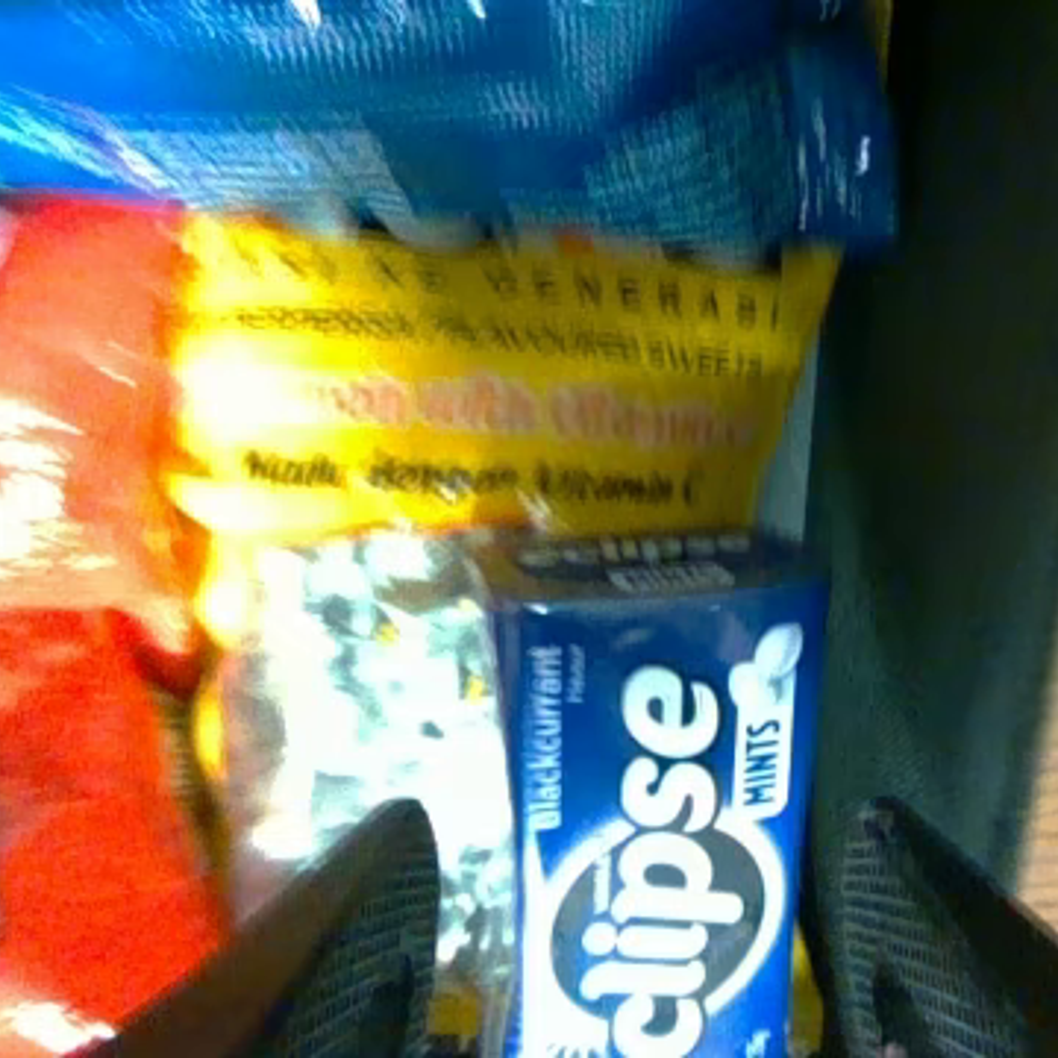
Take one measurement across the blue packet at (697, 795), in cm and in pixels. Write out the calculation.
Real size ≈ 3.3 cm
Edges: (514, 803), (808, 791)
Size in the image = √((808 - 514)² + (803 - 791)²) = 294 px
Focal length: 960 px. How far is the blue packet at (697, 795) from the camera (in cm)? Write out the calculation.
Distance from the camera = focal length × real size / size in the image = 960 × 3.3 / 294 = 10.8 cm
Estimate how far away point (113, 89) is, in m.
0.082
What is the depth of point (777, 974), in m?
0.113
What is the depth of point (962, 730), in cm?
9.6
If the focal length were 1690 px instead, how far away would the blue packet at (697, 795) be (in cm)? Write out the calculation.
Distance from the camera = focal length × real size / size in the image = 1690 × 3.3 / 294 = 19.0 cm
